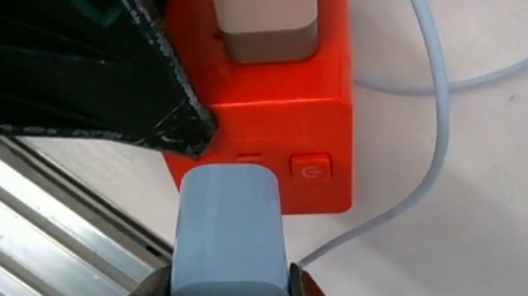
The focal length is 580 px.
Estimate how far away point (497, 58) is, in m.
0.222
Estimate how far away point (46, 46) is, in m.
0.130
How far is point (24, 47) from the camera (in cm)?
12.7
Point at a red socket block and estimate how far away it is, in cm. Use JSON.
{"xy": [285, 112], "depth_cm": 16.0}
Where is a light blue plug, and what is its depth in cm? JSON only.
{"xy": [229, 267], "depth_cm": 12.6}
